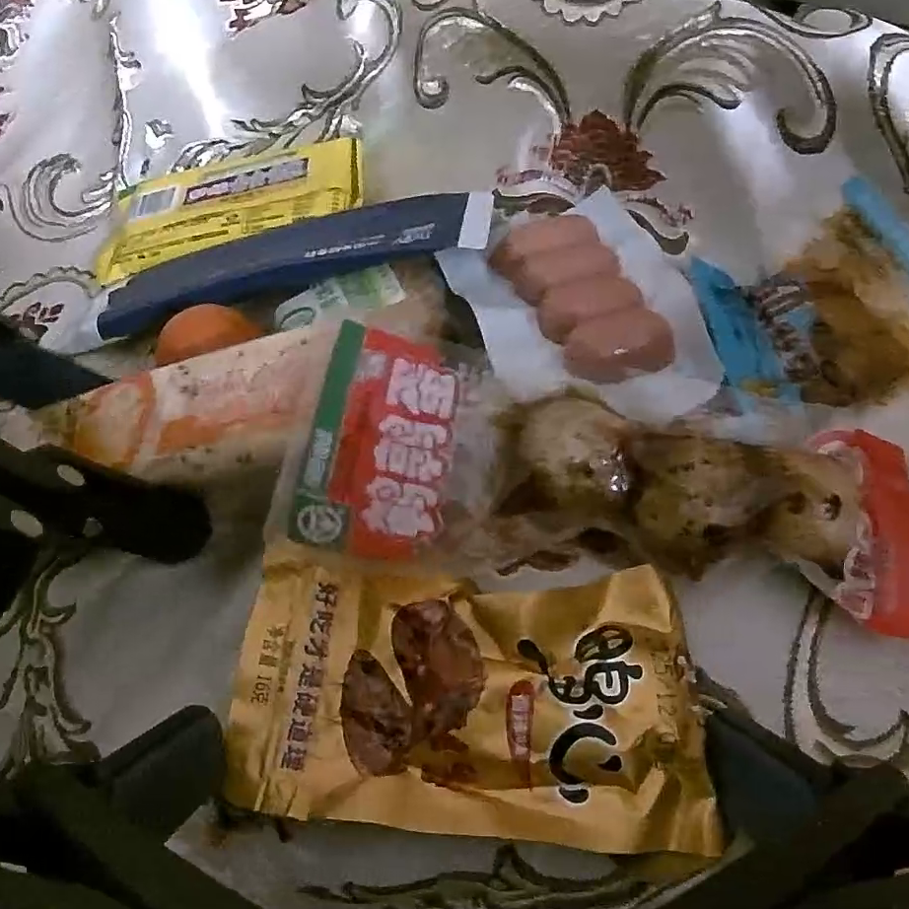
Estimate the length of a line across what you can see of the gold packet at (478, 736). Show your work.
True size ≈ 4.8 cm
Endpoints: (473, 834), (487, 594)
Size in the image = √((487 − 473)² + (834 − 594)²) = 240 px
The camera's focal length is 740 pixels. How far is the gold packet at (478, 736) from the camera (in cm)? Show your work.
Distance from the camera = focal length × true size ÷ size in the image = 740 × 4.8 ÷ 240 = 14.8 cm
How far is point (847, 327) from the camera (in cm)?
17.8
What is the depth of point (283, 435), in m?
0.158
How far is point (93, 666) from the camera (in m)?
0.162
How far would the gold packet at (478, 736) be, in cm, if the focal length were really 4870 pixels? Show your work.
Distance from the camera = focal length × true size ÷ size in the image = 4870 × 4.8 ÷ 240 = 97.4 cm
